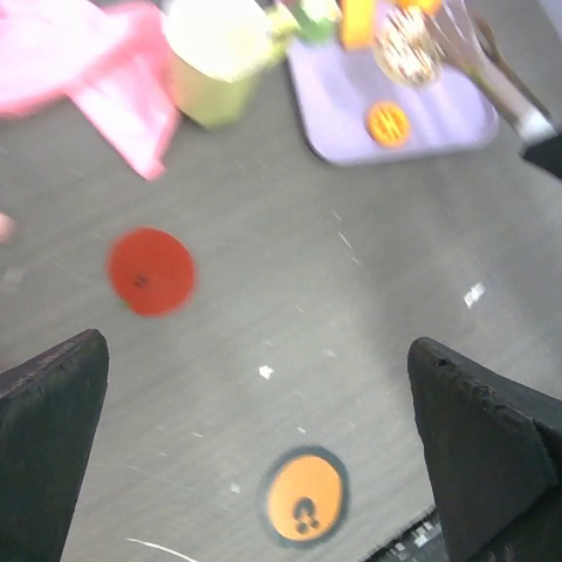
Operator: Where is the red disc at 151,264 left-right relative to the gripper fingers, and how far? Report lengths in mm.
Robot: left 101 millimetres
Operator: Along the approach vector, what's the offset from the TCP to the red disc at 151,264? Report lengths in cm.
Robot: about 24 centimetres
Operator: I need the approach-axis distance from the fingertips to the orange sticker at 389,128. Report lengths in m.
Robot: about 0.39 metres
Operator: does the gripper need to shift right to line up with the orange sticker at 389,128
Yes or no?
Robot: yes
